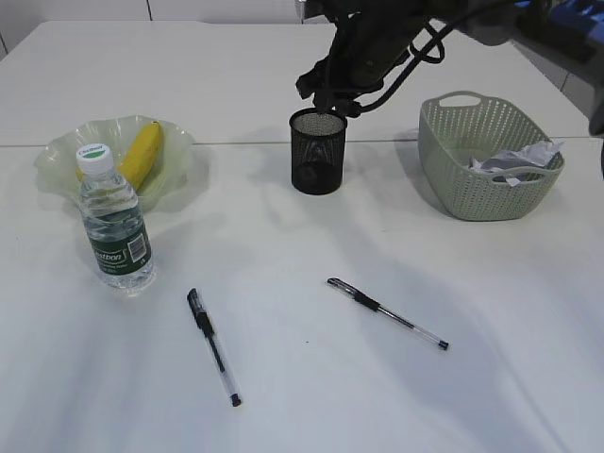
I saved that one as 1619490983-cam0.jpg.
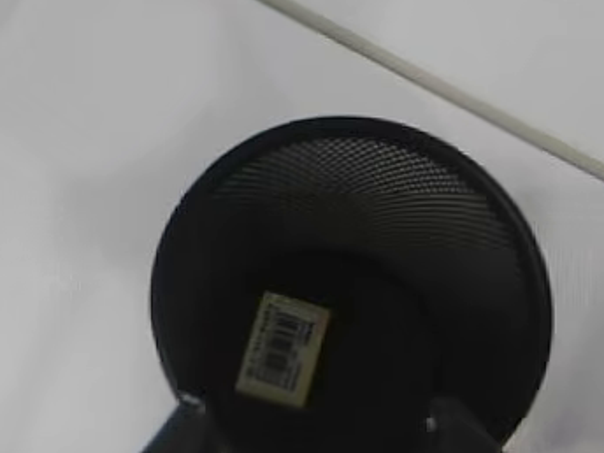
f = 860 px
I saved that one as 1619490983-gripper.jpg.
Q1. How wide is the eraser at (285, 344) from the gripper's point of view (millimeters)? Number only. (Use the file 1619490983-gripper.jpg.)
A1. 22

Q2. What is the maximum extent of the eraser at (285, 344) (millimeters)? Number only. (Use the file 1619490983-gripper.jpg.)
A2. 32

